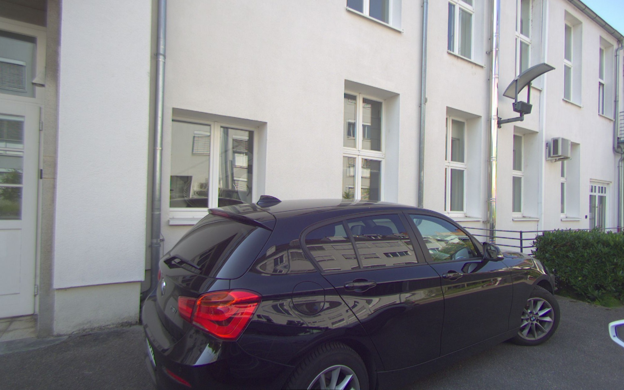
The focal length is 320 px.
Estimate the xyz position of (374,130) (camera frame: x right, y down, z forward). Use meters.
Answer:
(1.39, -1.49, 7.42)

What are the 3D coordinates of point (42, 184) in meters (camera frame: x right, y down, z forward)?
(-2.65, -0.12, 3.12)

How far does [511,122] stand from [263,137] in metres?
7.18

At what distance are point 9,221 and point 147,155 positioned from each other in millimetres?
1561

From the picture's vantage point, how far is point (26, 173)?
3611mm

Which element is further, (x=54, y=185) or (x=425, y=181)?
(x=425, y=181)

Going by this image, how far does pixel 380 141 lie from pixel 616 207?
459 inches

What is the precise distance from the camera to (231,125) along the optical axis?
501 centimetres

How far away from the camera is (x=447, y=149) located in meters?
7.76

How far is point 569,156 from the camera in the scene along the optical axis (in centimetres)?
1086

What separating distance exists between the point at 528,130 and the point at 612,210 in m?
6.42

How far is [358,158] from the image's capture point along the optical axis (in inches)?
248

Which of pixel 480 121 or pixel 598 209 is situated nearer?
pixel 480 121

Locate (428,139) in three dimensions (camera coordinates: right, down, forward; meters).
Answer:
(2.43, -1.17, 6.82)

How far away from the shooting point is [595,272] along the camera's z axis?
4.85 metres

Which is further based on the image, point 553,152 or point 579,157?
point 579,157

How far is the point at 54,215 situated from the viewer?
3.09 meters

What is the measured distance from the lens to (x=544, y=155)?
30.9ft

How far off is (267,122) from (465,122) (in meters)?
5.60

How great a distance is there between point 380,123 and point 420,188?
1.57 metres

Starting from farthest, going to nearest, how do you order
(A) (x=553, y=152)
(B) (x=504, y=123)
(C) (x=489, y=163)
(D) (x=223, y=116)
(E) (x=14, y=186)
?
1. (A) (x=553, y=152)
2. (B) (x=504, y=123)
3. (C) (x=489, y=163)
4. (D) (x=223, y=116)
5. (E) (x=14, y=186)

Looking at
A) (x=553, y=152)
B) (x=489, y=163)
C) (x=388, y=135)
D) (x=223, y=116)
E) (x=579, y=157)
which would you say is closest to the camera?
(x=223, y=116)

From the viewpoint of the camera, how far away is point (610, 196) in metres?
12.4
